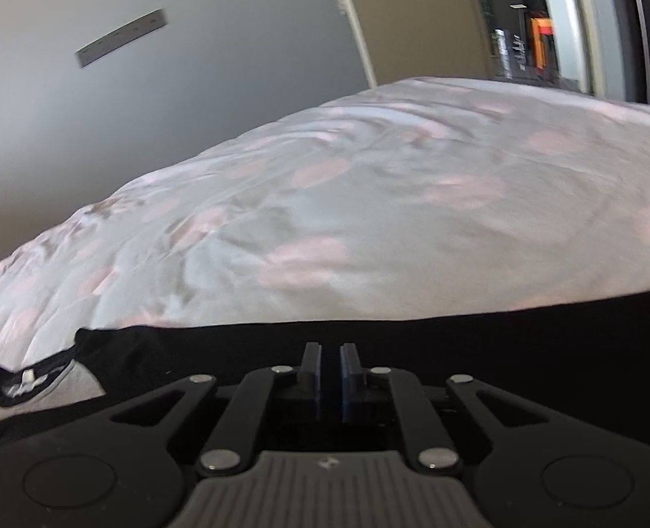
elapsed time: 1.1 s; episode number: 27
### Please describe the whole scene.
A dark gripper points at a piece of black fabric spread over pale bedding with soft pink spots. Behind it are a grey wall with a narrow strip on it and, at the upper right, a shelf holding some upright items.

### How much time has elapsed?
1.1 s

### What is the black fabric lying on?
The black fabric is lying on the pale bedding with pink spots.

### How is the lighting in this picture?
The light is soft and fairly dim, with the wall in shade and the bedding brighter.

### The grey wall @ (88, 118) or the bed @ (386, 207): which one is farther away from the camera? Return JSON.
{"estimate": "grey wall"}

